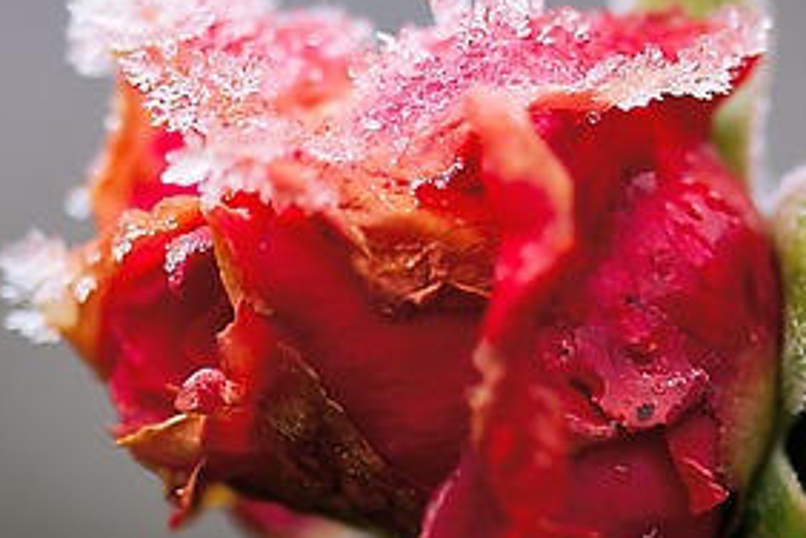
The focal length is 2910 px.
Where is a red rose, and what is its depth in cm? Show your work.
Location: (430, 299)
Endpoints: (75, 30), (721, 527)
Apparent span = sqrt((721 - 75)^2 + (527 - 30)^2) = 815 px
Actual span: about 4.1 cm
Distance = focal length * actual span / apparent span = 2910 * 4.1 / 815 = 14.6 cm
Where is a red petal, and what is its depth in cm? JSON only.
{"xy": [644, 382], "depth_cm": 14.9}
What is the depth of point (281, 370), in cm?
14.4
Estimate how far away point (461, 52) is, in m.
0.147
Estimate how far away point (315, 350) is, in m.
0.145
